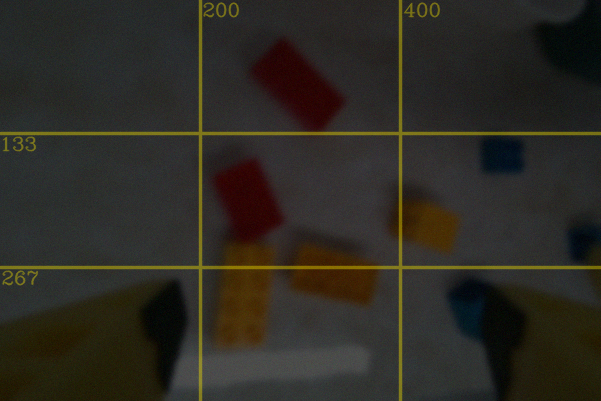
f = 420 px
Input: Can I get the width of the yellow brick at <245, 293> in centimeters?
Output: 3.2 cm
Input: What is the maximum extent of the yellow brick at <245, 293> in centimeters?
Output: 6.5 cm
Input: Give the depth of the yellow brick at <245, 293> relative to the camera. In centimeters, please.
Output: 26.1 cm
